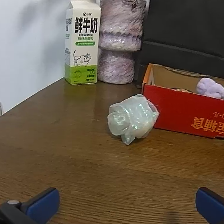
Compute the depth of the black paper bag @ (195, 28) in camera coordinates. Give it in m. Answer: 0.480 m
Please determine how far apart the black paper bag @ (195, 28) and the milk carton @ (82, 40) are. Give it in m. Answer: 0.281 m
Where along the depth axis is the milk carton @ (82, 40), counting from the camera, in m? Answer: 0.503 m
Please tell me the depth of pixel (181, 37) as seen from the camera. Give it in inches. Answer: 19.5 in
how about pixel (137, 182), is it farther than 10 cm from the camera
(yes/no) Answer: Yes
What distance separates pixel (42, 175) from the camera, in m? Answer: 0.219 m
